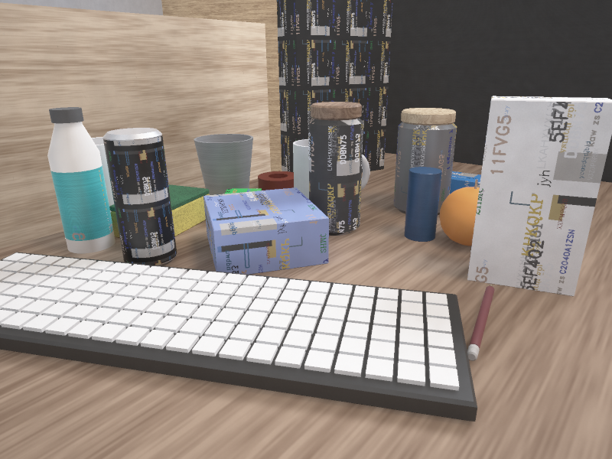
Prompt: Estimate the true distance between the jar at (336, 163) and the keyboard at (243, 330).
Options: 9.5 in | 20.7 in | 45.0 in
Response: 9.5 in

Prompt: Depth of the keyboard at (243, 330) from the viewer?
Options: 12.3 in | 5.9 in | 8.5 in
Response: 12.3 in

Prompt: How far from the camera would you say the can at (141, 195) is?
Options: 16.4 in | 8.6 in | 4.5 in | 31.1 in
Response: 16.4 in

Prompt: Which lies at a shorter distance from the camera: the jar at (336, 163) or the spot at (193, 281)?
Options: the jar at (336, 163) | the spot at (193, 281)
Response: the spot at (193, 281)

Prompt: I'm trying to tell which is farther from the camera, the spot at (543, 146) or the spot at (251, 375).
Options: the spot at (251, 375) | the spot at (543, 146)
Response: the spot at (543, 146)

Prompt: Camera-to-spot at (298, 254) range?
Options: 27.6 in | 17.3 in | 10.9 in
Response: 17.3 in

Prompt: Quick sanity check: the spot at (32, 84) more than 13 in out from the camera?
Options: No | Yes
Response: Yes

